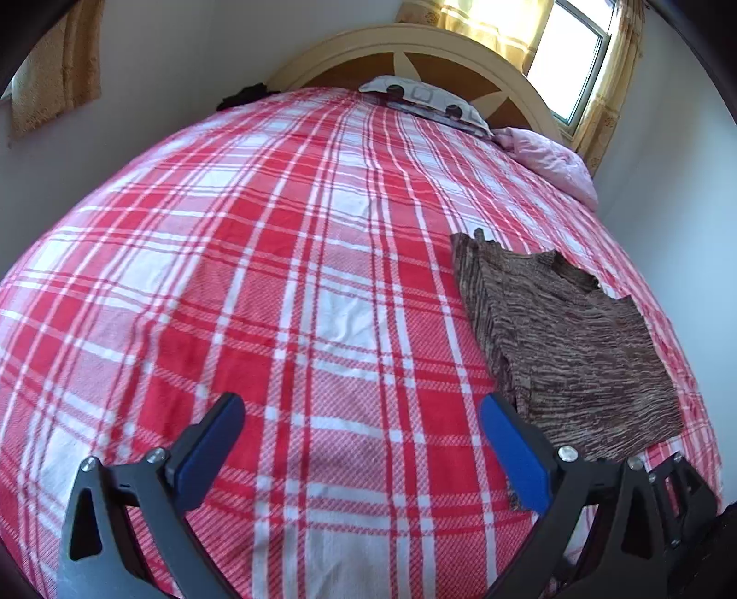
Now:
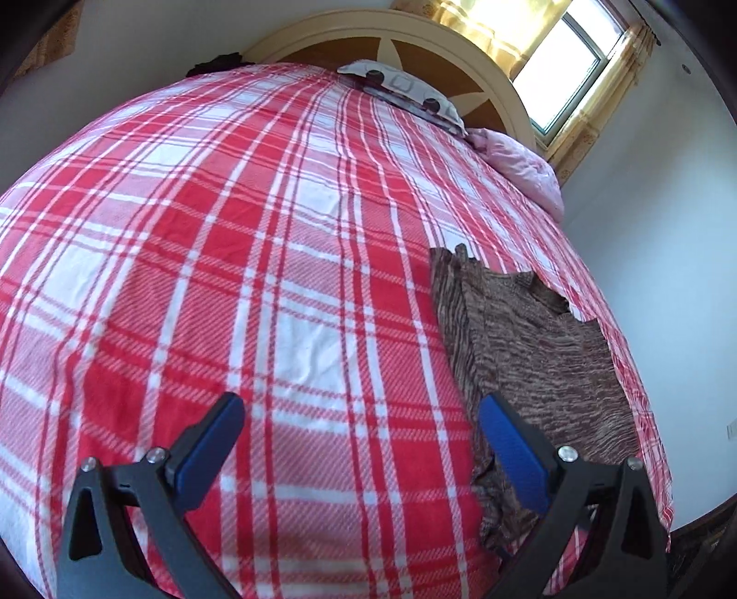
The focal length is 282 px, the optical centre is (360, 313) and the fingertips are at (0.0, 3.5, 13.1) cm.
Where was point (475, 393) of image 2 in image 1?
[495, 351]
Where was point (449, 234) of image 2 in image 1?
[471, 224]
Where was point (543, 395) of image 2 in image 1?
[569, 358]
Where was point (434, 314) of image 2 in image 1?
[457, 289]
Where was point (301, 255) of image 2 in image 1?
[338, 247]
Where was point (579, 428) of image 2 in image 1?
[611, 393]
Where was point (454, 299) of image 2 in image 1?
[473, 274]
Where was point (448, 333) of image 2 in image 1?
[469, 303]
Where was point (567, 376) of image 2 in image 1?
[597, 345]
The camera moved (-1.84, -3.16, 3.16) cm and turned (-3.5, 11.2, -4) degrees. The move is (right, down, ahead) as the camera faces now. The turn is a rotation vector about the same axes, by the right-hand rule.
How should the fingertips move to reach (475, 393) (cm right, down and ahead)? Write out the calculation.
Match in image 1: (495, 351)
Lens distortion: small
Corrected for the turn = (495, 351) rotated by (3.5, -11.2, 4) degrees = (430, 338)
Shift in y = 338 − 393 = -55 px
Pixels from centre = 338 − 313 = 25 px
Depth = (focal length × move down − pixels from centre × move ahead) ÷ shift = (282 × (-3.16) − 25 × 3.16) ÷ (-55) = (-891.12 − 79) ÷ (-55) = -970.12 ÷ (-55) = 17.6 cm
Right of the camera ≈ 7.8 cm
Down from the camera ≈ 5.5 cm
Offset = (right, down, depth) − fingertips = (7.8, 5.5, 17.6) − (0.0, 3.5, 13.1) = (7.8, 2.0, 4.5) cm
Is that point where the fingertips would close? no
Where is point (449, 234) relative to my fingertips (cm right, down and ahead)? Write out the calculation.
Match in image 1: (471, 224)
Lens distortion: too large to triangulate
Depth by eye ≈ 29.8 cm
Right of the camera ≈ 10.0 cm
Down from the camera ≈ -8.9 cm
Offset = (right, down, depth) − fingertips = (10.0, -8.9, 29.8) − (0.0, 3.5, 13.1) = (10.0, -12.4, 16.7) cm
Is that point where the fingertips would close? no
